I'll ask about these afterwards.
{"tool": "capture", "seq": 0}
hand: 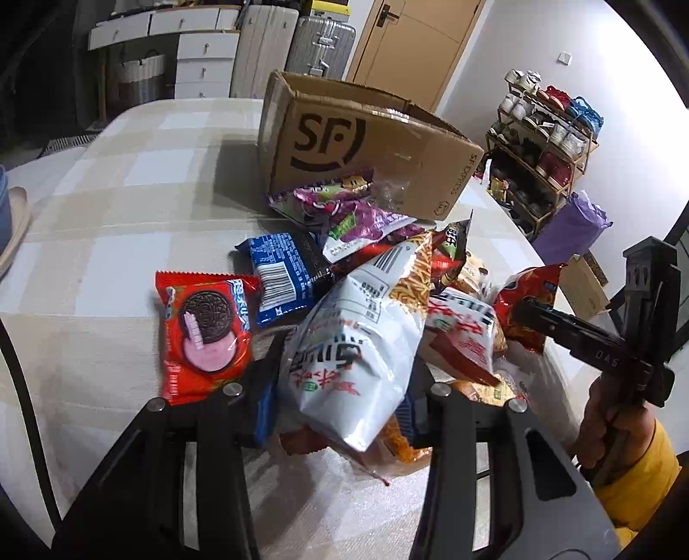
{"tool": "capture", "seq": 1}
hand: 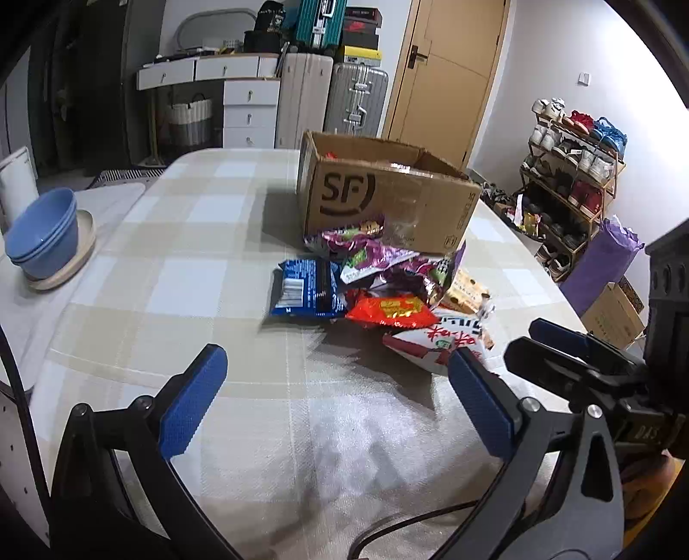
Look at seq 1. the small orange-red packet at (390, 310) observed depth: 0.221 meters
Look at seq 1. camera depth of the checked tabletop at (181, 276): 0.279 meters
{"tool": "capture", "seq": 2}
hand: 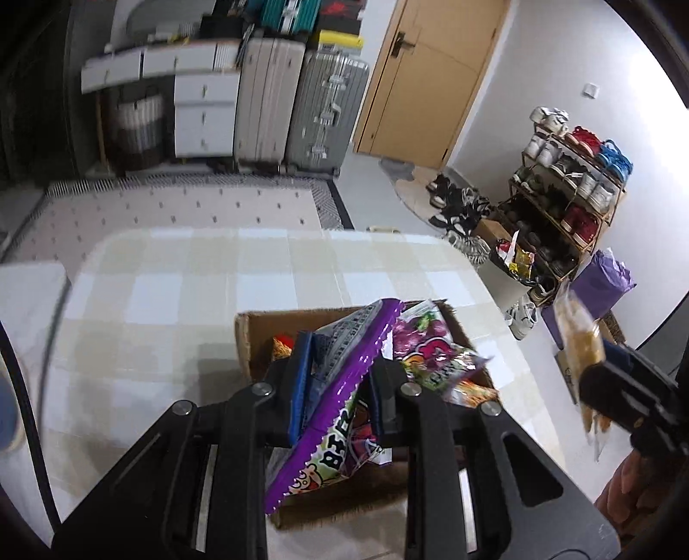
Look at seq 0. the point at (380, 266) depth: 0.107 meters
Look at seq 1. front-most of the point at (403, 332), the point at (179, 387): the point at (179, 387)
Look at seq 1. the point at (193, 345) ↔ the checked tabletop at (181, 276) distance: 0.102 meters
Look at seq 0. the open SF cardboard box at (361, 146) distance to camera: 0.187 meters
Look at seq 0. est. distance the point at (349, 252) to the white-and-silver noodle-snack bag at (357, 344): 0.093 meters
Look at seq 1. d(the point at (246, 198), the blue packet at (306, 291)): 0.268 meters
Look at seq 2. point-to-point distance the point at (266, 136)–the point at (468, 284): 1.494 meters
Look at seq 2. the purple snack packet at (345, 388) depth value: 0.082 meters
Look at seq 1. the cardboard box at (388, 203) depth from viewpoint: 0.315 meters
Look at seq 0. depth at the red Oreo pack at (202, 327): 0.117 meters
